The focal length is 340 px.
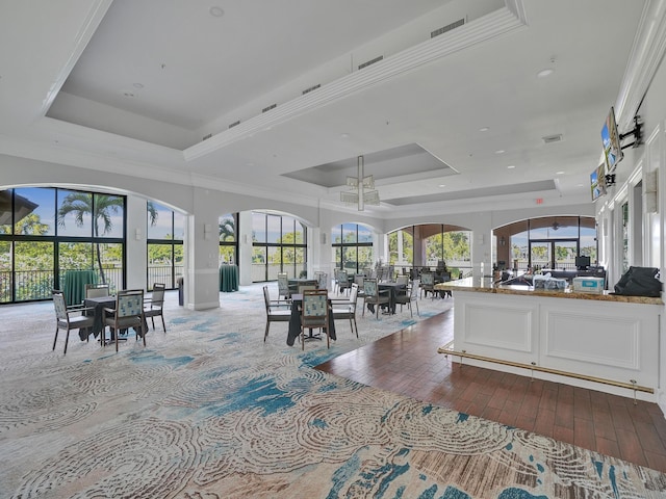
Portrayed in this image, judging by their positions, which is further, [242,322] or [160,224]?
[160,224]

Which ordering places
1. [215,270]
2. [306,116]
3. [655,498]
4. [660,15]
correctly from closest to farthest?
[655,498]
[660,15]
[306,116]
[215,270]

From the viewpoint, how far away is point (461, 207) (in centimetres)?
1352

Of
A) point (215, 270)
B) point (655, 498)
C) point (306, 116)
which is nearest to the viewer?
point (655, 498)

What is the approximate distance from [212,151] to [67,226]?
23.5ft

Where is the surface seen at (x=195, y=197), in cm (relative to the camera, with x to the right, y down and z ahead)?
(-347, -132, 844)

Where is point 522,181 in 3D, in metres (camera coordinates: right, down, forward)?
(5.07, -1.82, 8.96)

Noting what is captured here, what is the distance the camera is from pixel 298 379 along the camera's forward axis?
3.71 metres

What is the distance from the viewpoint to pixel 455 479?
2094 mm

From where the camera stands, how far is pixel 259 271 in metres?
15.9

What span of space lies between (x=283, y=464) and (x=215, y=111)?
570 cm

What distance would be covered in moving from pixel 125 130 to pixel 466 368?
22.7ft

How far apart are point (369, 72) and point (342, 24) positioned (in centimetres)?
59

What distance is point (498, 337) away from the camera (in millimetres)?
3906

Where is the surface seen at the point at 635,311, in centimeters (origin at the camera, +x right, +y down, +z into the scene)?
(280, 57, 311)

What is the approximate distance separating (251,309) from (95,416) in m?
5.48

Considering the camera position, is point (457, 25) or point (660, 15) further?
point (457, 25)

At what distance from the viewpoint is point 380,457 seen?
232 cm

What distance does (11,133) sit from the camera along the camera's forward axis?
5.51 metres

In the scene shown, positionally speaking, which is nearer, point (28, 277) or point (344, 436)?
point (344, 436)

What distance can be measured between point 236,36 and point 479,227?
11629 mm

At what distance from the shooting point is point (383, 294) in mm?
7539

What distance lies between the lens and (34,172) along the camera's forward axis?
6066mm
